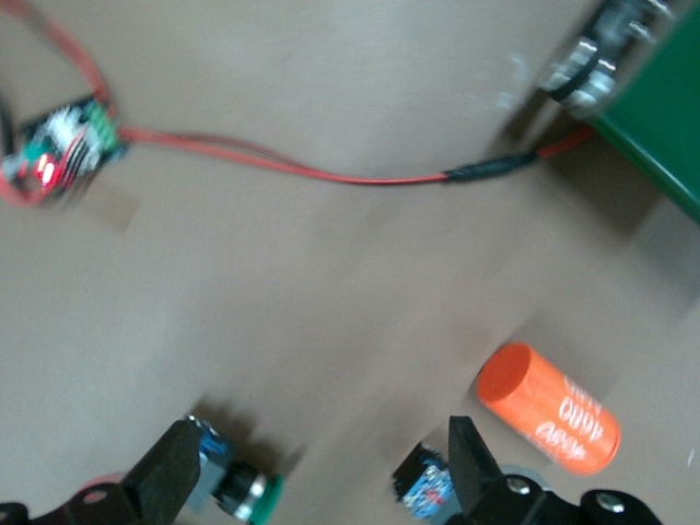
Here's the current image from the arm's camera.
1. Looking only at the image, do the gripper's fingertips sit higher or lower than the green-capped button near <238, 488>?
Higher
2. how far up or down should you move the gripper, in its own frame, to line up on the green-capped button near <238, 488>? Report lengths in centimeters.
Down 8.1 centimeters
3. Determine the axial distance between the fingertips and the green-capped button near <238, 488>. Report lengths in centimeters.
8.7 centimeters
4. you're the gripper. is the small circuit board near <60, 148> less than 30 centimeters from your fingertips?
Yes
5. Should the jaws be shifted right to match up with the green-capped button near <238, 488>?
No
